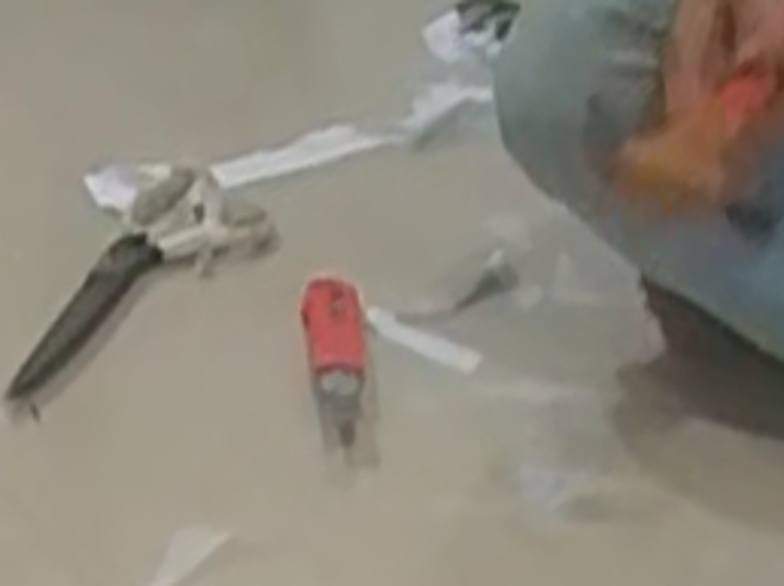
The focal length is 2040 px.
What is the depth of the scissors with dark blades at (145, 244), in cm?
120.6
